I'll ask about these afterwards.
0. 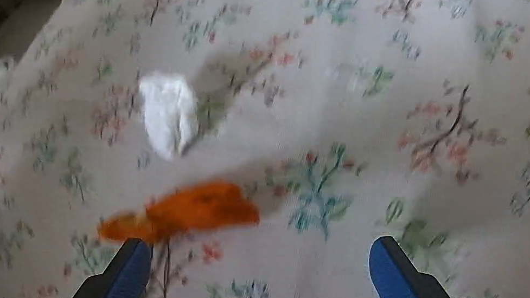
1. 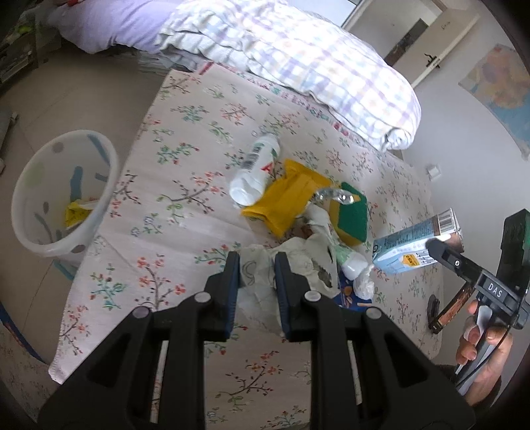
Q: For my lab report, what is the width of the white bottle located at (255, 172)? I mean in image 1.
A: 1.5in
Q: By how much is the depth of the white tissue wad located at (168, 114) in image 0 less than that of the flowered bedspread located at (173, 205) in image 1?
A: 1.2in
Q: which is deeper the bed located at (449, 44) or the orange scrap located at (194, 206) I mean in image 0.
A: the bed
